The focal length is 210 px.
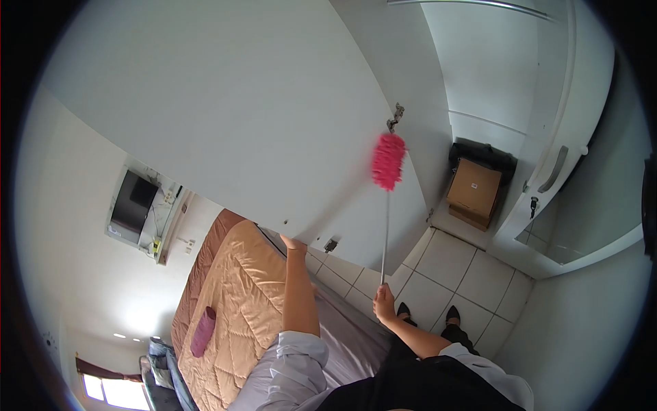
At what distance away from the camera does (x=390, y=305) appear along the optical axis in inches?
19.74

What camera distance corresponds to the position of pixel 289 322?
1.119ft

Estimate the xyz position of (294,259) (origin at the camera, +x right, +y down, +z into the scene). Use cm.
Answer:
(-9.9, 12.2, 47.4)

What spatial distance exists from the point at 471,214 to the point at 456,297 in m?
0.506

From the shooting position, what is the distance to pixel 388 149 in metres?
0.481

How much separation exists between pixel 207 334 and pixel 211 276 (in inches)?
16.20

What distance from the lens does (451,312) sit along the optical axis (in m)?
0.974

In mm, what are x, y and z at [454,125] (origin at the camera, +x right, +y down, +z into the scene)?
(599, -413, 890)

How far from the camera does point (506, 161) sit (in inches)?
29.40

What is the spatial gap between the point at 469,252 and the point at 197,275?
197.1 cm

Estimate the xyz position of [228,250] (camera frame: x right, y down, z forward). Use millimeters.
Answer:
(-674, 271, 1171)

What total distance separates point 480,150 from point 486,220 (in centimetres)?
35.5

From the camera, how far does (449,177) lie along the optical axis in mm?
1090

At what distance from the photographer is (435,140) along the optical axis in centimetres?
79.4

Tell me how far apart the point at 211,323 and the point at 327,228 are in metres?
1.113

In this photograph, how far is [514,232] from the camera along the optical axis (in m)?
0.542

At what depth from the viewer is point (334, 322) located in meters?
0.801

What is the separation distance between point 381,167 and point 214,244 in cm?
136.9
